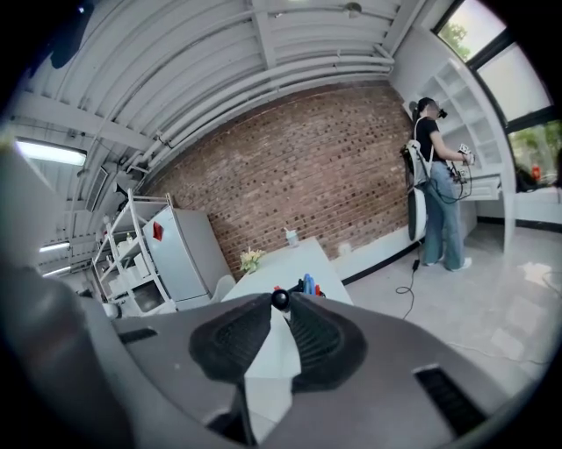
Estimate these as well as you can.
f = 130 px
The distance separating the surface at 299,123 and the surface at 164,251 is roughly 2.08 m.
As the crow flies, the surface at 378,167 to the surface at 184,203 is 2.63 m.
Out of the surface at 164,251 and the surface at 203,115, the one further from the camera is the surface at 203,115.
